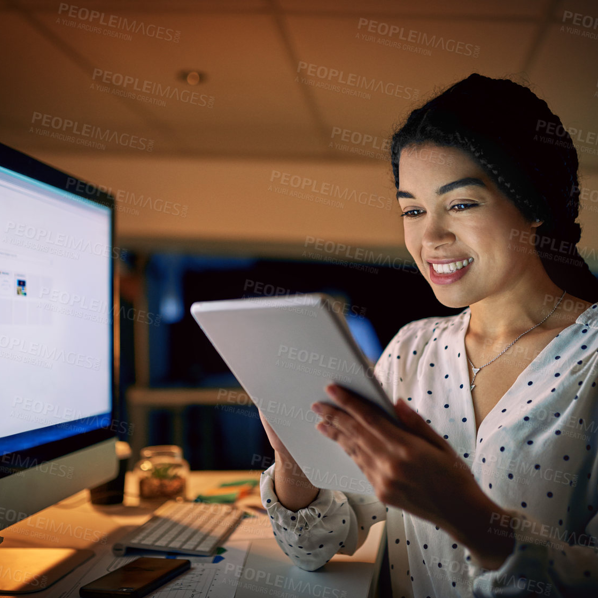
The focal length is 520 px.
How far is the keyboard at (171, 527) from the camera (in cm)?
103.1
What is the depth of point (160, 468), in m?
1.374
